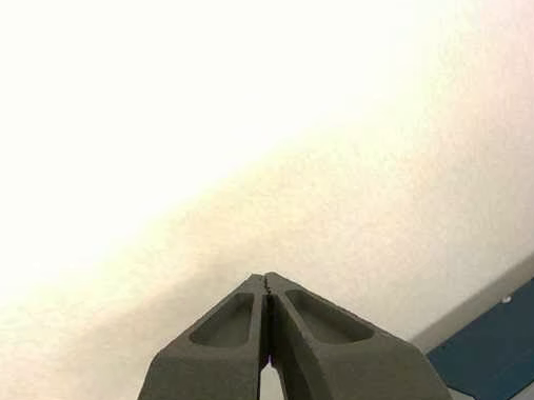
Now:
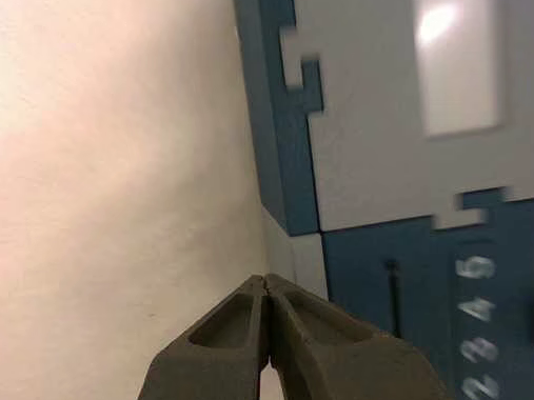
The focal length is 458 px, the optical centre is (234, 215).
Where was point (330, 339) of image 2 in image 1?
on the gripper
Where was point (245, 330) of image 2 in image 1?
on the gripper
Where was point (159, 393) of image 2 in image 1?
on the gripper
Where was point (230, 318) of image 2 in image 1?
on the gripper
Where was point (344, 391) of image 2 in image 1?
on the gripper
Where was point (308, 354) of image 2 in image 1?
on the gripper
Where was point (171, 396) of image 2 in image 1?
on the gripper
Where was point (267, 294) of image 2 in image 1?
on the gripper
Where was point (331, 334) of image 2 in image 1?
on the gripper
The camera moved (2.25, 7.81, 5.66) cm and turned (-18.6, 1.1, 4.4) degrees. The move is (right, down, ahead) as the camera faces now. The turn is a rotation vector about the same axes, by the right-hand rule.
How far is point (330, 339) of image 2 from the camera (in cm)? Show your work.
Match in image 1: it moves with the camera, so can't triangulate
Depth by eye ≈ 9.5 cm
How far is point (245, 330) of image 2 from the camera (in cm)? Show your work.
Match in image 1: it moves with the camera, so can't triangulate
Depth by eye ≈ 9.9 cm
